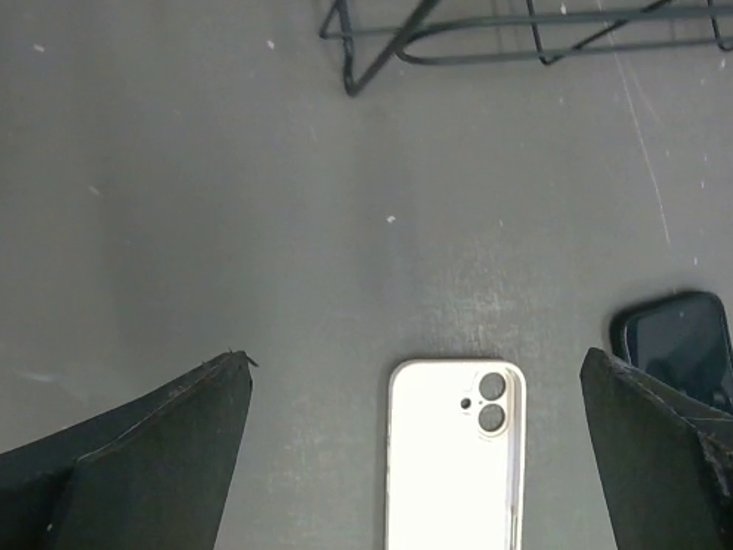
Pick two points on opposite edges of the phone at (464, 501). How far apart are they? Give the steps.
Actual size ≈ 7.9 cm
Edge pixels: (386, 500), (522, 503)
Size in the image = sqrt((522 - 386)^2 + (503 - 500)^2) = 136 px
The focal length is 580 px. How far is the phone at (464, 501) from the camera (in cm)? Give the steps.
Distance from the camera = focal length * actual size / size in the image = 580 * 7.9 / 136 = 33.7 cm
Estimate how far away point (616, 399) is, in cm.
12.4
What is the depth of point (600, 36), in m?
0.339
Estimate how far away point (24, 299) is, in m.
0.265
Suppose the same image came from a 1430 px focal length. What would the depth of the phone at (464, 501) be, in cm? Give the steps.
Distance from the camera = focal length * actual size / size in the image = 1430 * 7.9 / 136 = 83.1 cm
